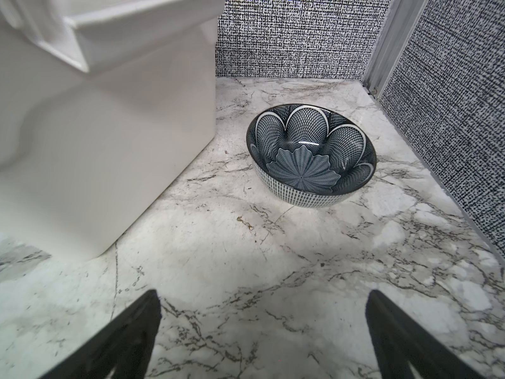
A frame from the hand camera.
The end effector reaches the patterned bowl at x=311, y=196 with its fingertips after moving 0.036 m to the right, 0.010 m up and 0.070 m forward.
